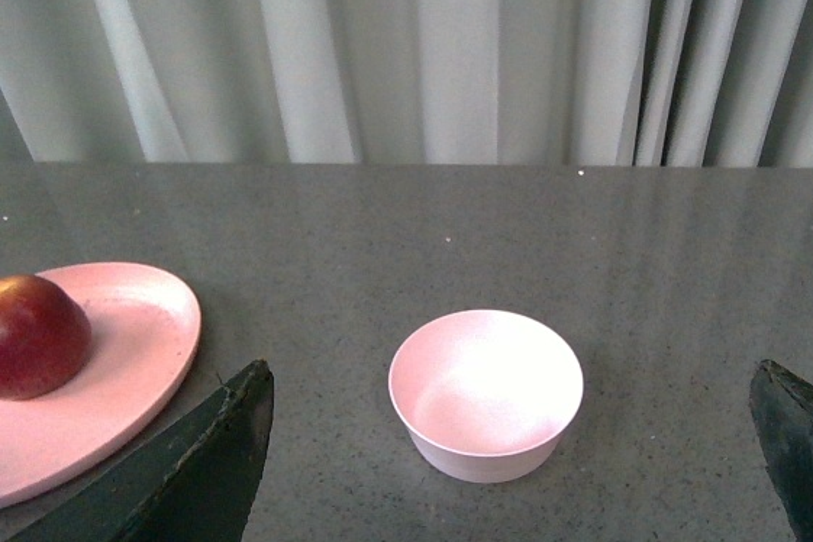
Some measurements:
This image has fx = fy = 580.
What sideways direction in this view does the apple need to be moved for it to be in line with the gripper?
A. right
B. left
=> A.
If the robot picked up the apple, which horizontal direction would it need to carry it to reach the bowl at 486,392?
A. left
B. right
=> B.
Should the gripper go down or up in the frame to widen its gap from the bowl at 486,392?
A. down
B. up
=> B.
